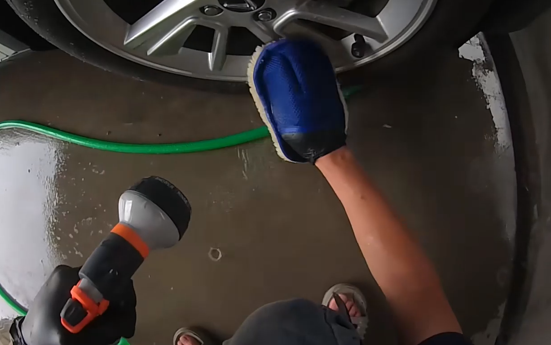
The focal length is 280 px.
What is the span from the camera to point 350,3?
0.334 m

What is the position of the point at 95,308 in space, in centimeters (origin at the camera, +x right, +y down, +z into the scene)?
(-11.9, 9.6, 14.2)

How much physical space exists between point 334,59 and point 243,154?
27.0 centimetres

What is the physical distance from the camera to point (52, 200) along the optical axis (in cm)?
56.9

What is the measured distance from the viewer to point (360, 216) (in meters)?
0.405

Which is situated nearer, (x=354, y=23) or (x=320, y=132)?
(x=354, y=23)

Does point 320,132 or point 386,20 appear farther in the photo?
point 320,132

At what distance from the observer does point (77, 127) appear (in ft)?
1.935

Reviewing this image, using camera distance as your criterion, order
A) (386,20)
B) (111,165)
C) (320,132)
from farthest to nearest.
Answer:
(111,165), (320,132), (386,20)

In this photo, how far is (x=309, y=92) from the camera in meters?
0.385

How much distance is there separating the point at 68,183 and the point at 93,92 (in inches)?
9.88

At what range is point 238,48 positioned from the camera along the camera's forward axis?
0.429 metres

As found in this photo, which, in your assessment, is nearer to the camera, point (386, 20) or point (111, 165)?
point (386, 20)

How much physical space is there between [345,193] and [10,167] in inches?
38.02

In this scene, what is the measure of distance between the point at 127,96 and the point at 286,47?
1.419ft

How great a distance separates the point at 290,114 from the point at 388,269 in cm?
27.8

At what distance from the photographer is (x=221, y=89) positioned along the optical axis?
54.8 cm

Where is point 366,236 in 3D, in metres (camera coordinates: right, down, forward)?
(0.143, 0.098, 0.404)

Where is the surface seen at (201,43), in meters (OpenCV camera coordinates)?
(-0.121, -0.219, 0.421)

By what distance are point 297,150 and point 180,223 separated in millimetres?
261

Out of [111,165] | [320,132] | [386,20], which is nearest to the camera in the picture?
[386,20]

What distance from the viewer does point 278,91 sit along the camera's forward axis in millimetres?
394

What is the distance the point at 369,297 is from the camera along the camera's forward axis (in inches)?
21.83
